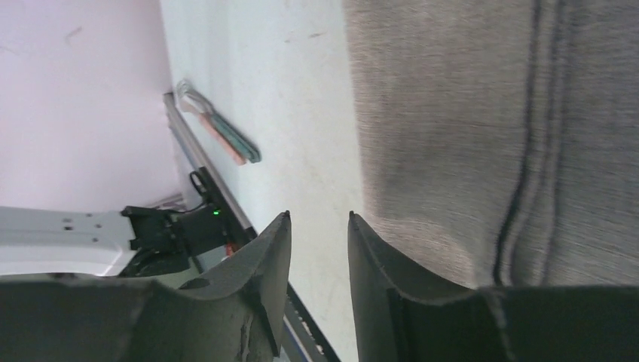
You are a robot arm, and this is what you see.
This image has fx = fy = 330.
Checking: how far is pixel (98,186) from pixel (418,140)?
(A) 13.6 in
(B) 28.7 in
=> (B)
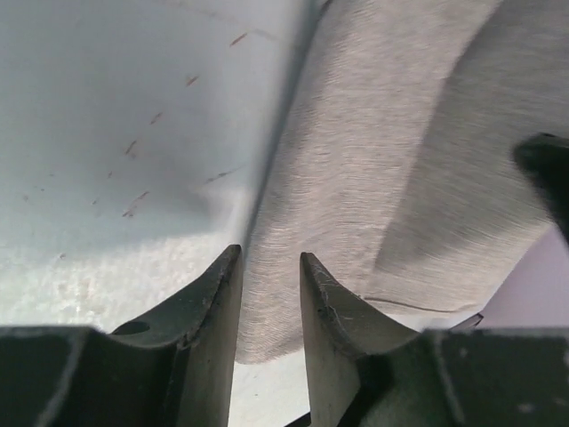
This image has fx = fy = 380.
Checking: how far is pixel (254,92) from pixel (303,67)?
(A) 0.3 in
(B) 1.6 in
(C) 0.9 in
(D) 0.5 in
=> (C)
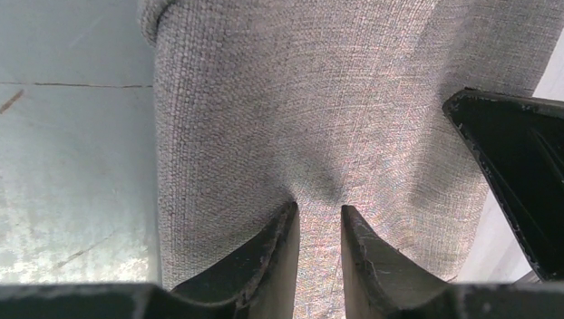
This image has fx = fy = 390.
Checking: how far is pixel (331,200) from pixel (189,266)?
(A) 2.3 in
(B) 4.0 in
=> (A)
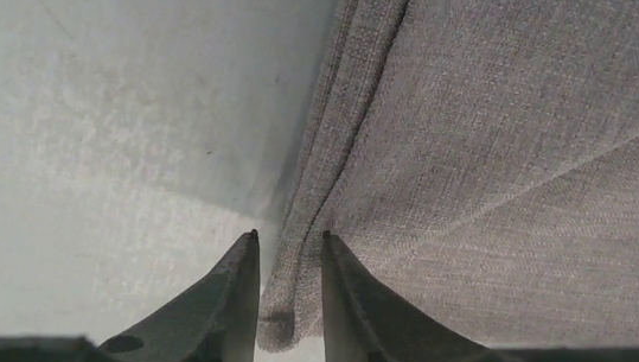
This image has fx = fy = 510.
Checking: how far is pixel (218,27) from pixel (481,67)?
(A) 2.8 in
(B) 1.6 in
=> (A)
